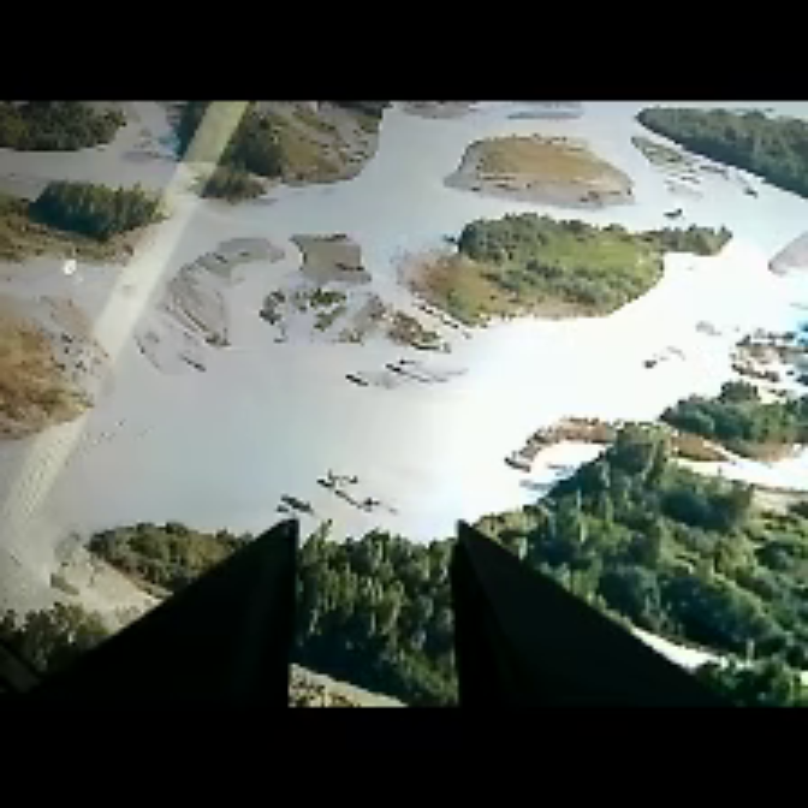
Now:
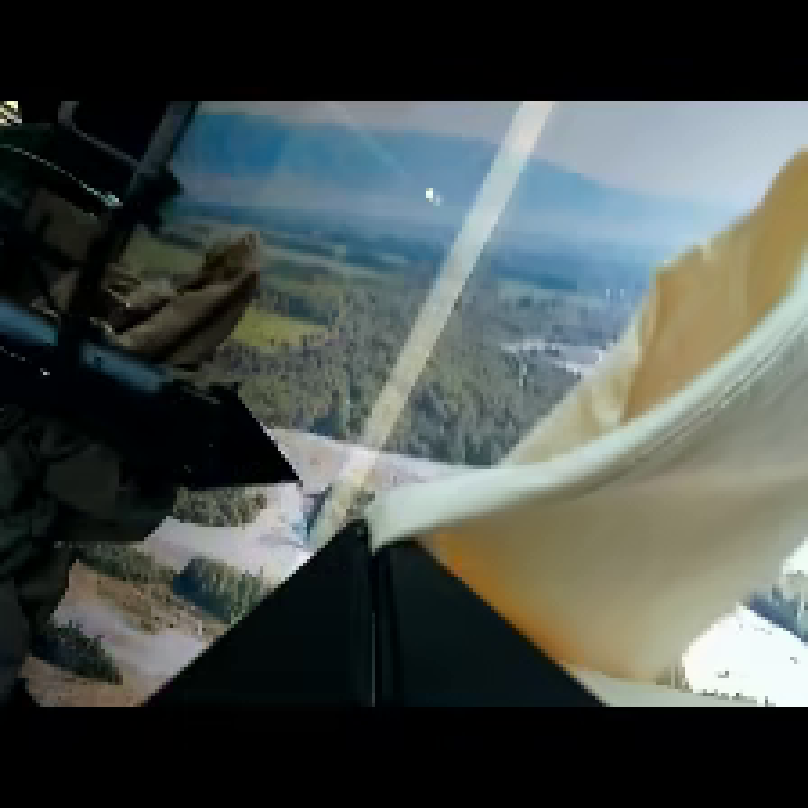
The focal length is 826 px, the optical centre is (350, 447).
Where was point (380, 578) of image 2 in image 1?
on the gripper
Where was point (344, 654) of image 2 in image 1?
on the gripper
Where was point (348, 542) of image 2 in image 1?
on the gripper
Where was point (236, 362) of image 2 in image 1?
out of view
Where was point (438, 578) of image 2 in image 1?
on the gripper
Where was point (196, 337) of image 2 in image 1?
out of view
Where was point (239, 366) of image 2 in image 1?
out of view
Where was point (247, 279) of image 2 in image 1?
out of view
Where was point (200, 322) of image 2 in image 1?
out of view
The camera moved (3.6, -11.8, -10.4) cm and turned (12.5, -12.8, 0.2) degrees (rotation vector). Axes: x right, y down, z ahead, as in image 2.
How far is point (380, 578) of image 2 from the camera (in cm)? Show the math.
Same point in image 1: it moves with the camera, so can't triangulate
Depth ≈ 14.3 cm
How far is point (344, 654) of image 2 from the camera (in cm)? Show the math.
Same point in image 1: it moves with the camera, so can't triangulate
Depth ≈ 11.4 cm
